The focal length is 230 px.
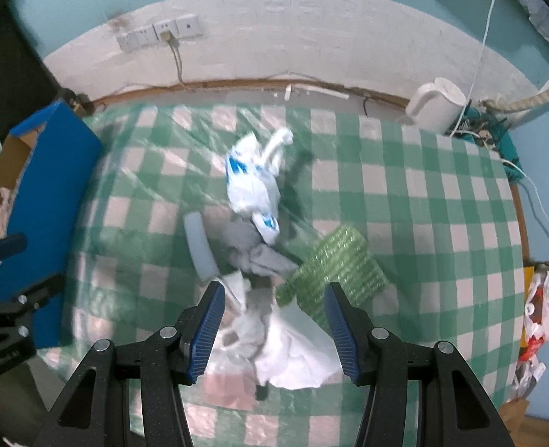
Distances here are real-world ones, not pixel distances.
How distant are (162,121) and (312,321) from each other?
28.7 cm

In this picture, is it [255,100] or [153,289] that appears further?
[255,100]

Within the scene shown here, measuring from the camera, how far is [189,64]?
680mm

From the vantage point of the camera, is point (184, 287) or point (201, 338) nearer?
point (201, 338)

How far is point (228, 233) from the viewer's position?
8.11 inches

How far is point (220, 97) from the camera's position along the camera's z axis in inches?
30.29

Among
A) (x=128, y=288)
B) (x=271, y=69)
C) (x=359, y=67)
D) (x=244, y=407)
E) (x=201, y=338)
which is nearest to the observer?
(x=201, y=338)

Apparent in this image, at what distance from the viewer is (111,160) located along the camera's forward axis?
0.810 ft

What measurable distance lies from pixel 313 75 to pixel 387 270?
75.3 cm

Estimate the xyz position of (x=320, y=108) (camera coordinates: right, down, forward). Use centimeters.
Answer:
(16.2, -40.3, 74.2)

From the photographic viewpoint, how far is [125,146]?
0.249 meters

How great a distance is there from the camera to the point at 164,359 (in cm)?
6.0

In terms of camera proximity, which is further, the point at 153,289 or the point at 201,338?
the point at 153,289

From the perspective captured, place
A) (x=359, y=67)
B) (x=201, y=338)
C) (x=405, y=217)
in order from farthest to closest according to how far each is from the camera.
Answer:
(x=359, y=67)
(x=405, y=217)
(x=201, y=338)

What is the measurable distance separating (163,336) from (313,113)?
26.7cm

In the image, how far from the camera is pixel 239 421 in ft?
0.538

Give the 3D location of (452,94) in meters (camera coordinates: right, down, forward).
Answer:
(0.525, -0.386, 0.461)

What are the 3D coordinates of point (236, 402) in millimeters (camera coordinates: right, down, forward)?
(-33, 152, 156)

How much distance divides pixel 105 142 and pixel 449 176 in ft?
1.622

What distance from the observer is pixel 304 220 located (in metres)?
0.241

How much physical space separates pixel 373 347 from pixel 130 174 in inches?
11.31

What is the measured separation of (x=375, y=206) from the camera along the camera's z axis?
245 millimetres

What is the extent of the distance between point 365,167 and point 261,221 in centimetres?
14.3
